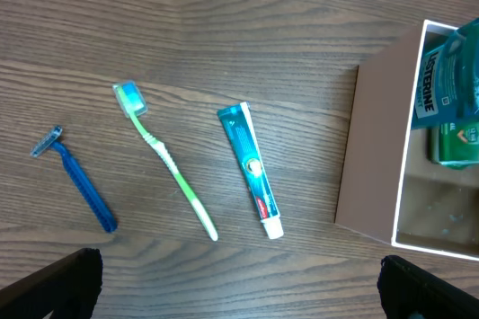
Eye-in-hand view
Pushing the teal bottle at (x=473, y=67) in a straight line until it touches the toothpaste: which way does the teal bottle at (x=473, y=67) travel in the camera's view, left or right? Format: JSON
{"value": "left"}

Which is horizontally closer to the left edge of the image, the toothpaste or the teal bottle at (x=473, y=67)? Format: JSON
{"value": "the toothpaste"}

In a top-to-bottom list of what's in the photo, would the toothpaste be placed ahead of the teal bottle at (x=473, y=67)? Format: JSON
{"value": "no"}

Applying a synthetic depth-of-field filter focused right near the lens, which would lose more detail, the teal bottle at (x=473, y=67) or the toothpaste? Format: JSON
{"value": "the toothpaste"}

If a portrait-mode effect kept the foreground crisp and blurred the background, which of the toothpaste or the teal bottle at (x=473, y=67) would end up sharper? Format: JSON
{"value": "the teal bottle"}

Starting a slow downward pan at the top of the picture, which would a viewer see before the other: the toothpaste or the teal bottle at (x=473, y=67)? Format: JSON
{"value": "the teal bottle"}

